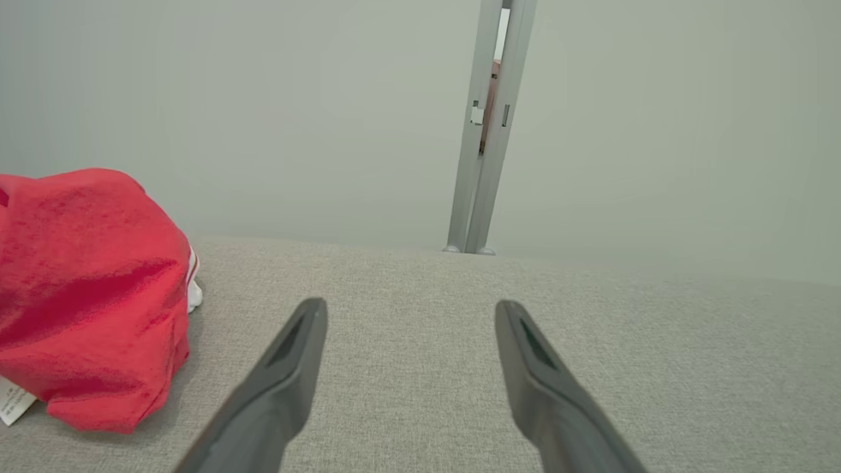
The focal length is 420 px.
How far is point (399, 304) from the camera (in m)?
0.362
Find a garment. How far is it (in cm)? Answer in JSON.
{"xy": [60, 287], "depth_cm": 22.6}
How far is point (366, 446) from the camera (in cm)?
23.8
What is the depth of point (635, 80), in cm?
66.4
